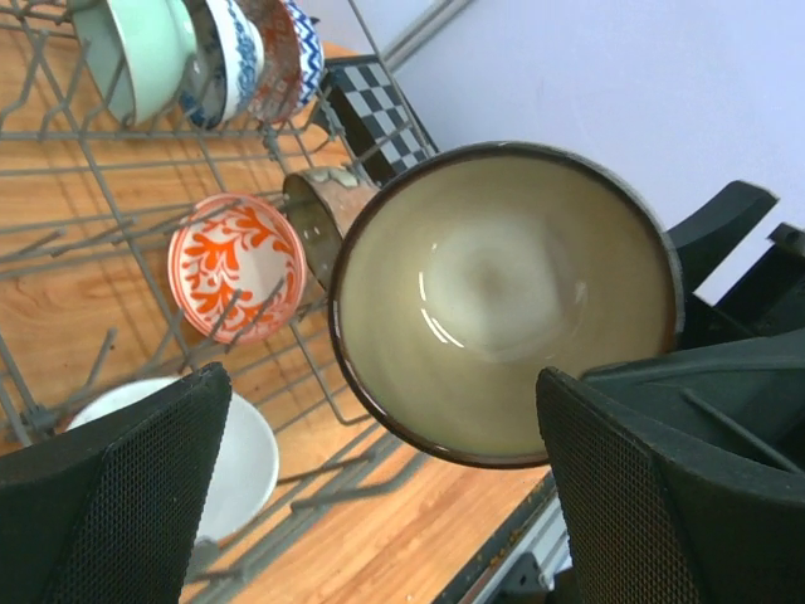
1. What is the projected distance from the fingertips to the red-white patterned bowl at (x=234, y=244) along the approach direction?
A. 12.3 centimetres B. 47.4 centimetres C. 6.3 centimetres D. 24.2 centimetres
D. 24.2 centimetres
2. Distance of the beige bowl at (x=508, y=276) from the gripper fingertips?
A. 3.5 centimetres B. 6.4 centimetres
B. 6.4 centimetres
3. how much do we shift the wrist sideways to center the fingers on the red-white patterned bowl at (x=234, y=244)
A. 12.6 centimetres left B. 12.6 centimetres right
A. 12.6 centimetres left
